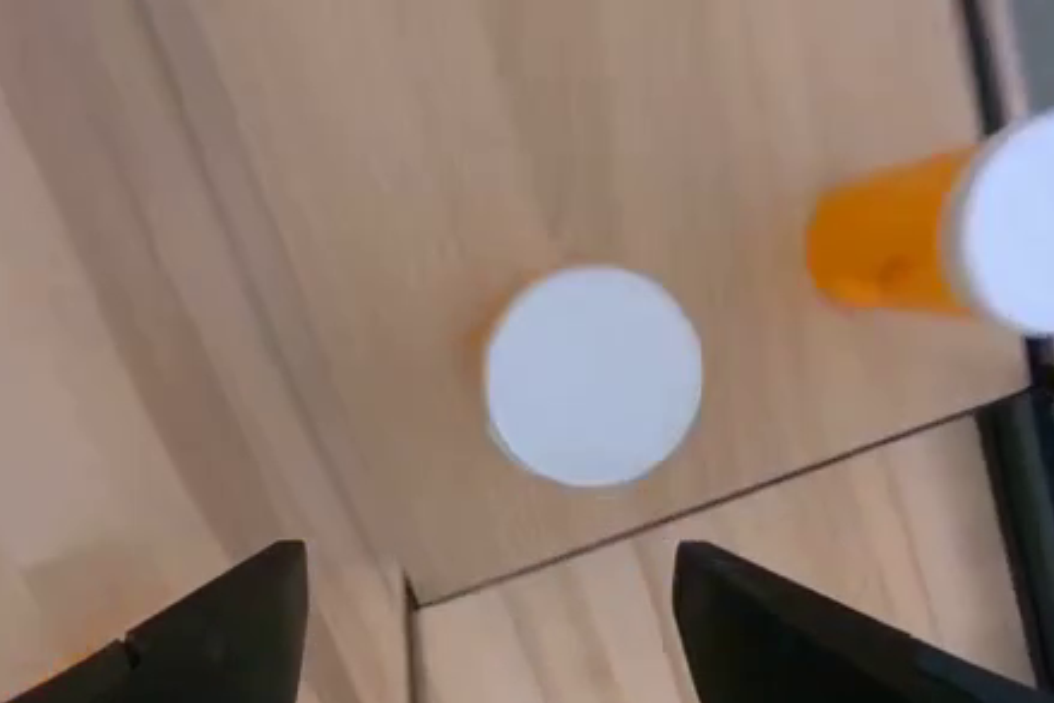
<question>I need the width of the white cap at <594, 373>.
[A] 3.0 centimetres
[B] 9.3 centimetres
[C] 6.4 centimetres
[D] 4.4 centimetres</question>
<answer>[D] 4.4 centimetres</answer>
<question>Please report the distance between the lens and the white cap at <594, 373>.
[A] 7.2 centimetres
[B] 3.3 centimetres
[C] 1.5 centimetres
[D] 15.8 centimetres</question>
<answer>[D] 15.8 centimetres</answer>
